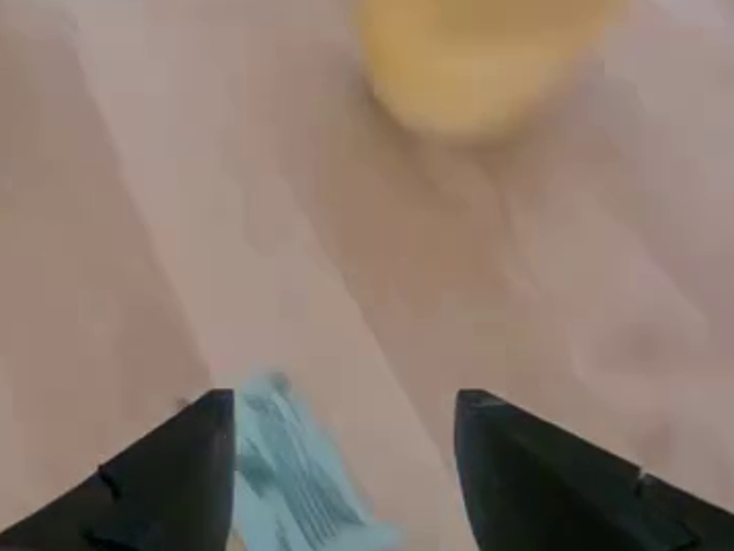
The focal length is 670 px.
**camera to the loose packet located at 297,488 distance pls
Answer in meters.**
Approximately 0.153 m.

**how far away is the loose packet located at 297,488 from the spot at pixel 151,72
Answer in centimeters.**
Approximately 15.6 cm.

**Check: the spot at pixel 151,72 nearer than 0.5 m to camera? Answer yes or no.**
Yes.

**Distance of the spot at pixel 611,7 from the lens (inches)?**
Approximately 7.4 in.

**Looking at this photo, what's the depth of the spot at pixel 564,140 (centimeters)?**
Approximately 24.0 cm.

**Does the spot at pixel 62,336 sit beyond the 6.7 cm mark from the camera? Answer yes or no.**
Yes.

